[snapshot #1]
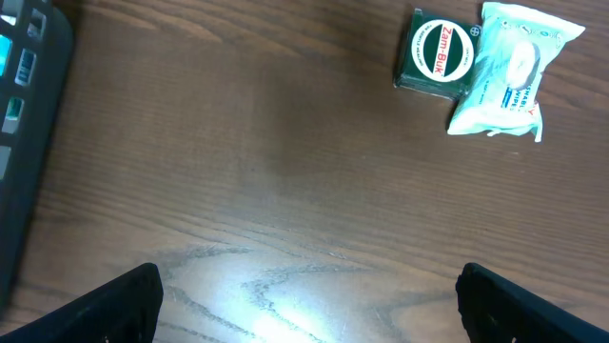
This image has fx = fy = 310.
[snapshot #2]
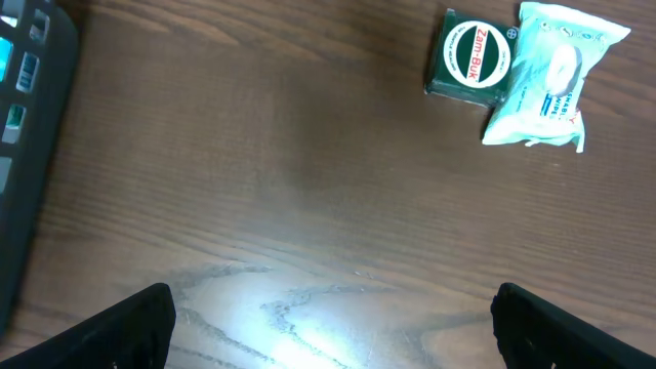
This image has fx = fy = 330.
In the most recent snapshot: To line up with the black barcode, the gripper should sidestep left.
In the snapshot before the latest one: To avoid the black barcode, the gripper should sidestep right.
